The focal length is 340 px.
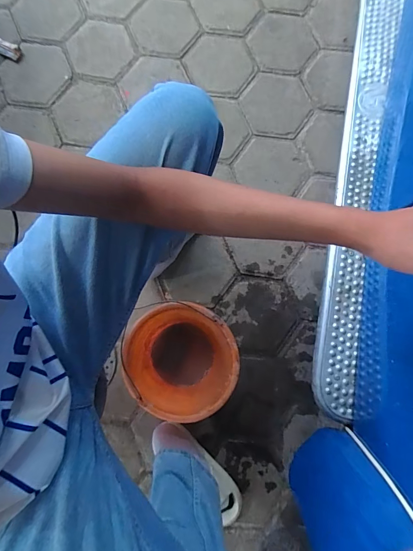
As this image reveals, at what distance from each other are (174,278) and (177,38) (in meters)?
0.723

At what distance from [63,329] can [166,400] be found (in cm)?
37.4

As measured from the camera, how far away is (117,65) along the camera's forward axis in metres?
0.987

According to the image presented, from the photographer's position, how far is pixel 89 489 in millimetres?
450

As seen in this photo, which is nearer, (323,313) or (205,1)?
(323,313)

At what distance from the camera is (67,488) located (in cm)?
44.6

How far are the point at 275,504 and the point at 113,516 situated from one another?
1.764ft

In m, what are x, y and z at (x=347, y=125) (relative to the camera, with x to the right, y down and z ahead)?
(0.346, -0.370, 0.818)

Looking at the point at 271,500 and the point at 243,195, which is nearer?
the point at 243,195

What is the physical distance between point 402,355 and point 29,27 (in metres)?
1.361

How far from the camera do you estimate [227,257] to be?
0.908 m

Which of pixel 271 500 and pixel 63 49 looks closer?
pixel 271 500

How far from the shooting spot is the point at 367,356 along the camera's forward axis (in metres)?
0.635

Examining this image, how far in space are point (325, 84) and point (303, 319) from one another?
68.9 centimetres

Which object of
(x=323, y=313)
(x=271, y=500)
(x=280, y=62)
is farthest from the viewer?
(x=280, y=62)

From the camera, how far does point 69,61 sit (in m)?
0.990

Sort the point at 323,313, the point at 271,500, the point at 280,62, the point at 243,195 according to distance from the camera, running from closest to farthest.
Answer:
the point at 243,195, the point at 323,313, the point at 271,500, the point at 280,62

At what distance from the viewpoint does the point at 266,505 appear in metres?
0.831

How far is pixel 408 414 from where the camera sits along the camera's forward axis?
666 mm

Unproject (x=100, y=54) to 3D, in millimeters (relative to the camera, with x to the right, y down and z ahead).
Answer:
(-320, -669, 994)

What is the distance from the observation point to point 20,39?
100.1 cm

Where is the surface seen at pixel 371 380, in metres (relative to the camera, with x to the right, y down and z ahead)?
(0.302, 0.191, 0.627)

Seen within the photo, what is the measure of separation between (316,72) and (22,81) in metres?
0.871
